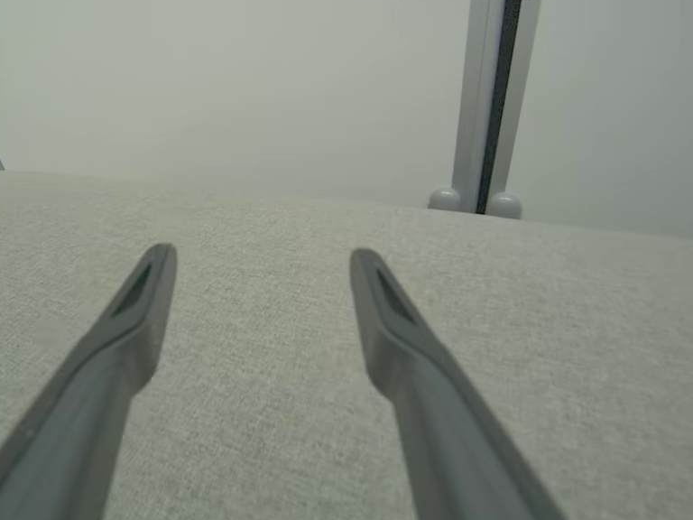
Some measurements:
[request] Between the spot at pixel (627, 167) and the spot at pixel (34, 320), which is nearer the lens? Reply in plain English.
[reply] Going with the spot at pixel (34, 320).
[request] What distance separates the spot at pixel (145, 357) from the camera? Reply in plain English.
[reply] 7.9 cm.
[request] What is the distance between the camera and the spot at pixel (135, 123)? Reply in plain English.
[reply] It's about 69.7 cm away.
[request] Distance, the spot at pixel (337, 16) to the spot at pixel (569, 402)? Reply in plain English.
[reply] Just about 49.6 cm.
[request] Find the depth of the spot at pixel (337, 16). Reply in plain English.
[reply] Somewhere near 52.6 cm.
[request] The spot at pixel (34, 320) is how far from the spot at pixel (627, 167)? Reply in plain English.
[reply] The distance is about 59.8 cm.
[request] I need the actual distance from the spot at pixel (145, 357) to the spot at pixel (135, 123), not the on-screen one. Reply in plain English.
[reply] Roughly 74.2 cm in a straight line.
[request] Of the spot at pixel (569, 402) and the spot at pixel (429, 50), which sits deeper in the scene? Reply in plain English.
[reply] The farther one is the spot at pixel (429, 50).
